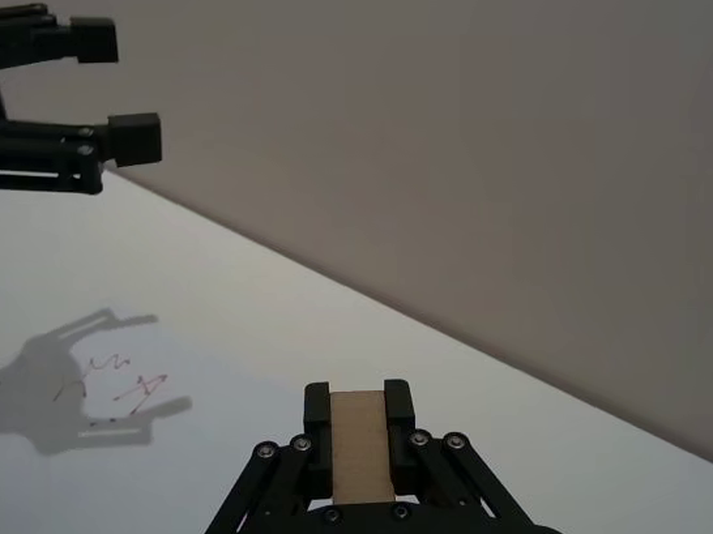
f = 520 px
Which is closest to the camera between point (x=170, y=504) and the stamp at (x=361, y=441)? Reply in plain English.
The stamp at (x=361, y=441) is in front.

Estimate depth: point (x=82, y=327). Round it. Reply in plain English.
Looks like 35 centimeters.

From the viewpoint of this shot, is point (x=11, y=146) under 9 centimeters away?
No.

